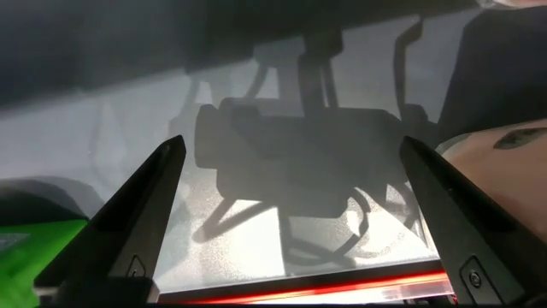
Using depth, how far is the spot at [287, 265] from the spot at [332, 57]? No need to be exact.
~12 cm
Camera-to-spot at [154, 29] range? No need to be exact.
~16 cm
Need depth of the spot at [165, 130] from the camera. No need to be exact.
~16 cm
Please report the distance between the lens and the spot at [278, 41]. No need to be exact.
~15 cm
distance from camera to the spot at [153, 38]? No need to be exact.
~16 cm
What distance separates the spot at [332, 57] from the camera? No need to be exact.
~15 cm
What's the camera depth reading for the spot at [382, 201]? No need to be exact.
~16 cm
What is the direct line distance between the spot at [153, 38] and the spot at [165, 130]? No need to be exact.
~5 cm
